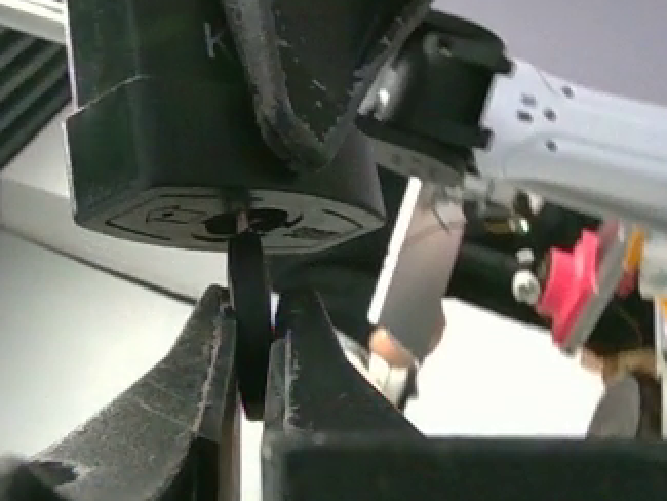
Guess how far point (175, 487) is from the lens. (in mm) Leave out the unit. 63
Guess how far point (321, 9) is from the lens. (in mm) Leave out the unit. 144
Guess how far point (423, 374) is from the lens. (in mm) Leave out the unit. 3358
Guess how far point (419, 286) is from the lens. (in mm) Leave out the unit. 1150
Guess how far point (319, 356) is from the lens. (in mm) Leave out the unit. 107
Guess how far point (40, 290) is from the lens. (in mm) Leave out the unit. 3734
